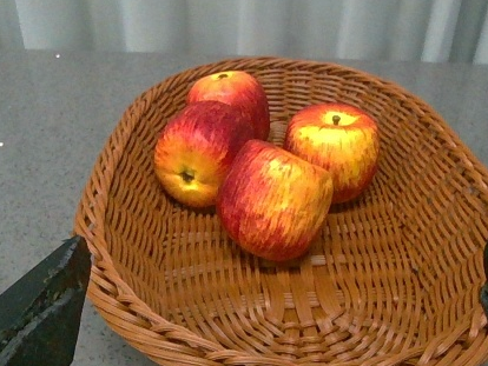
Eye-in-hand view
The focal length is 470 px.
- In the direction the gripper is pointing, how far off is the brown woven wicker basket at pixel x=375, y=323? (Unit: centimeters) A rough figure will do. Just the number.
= 9
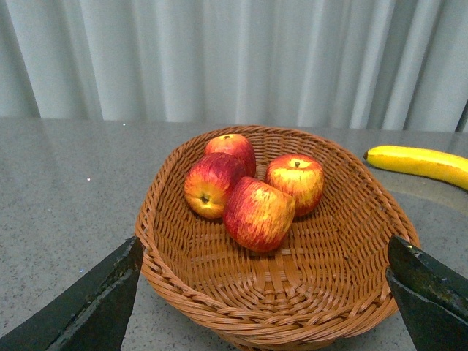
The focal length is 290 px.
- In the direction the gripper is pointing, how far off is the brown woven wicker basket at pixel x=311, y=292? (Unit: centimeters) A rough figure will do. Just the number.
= 9
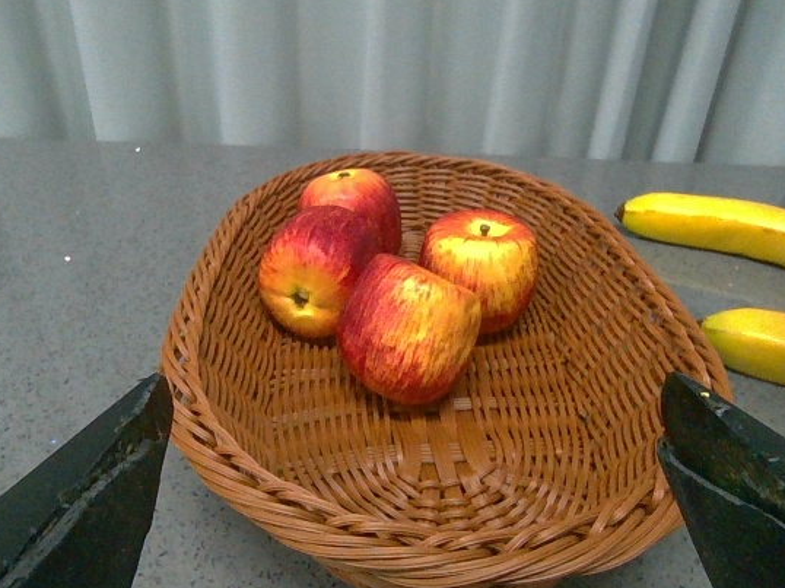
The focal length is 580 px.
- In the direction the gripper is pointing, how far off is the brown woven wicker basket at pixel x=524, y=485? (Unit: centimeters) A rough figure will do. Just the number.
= 9
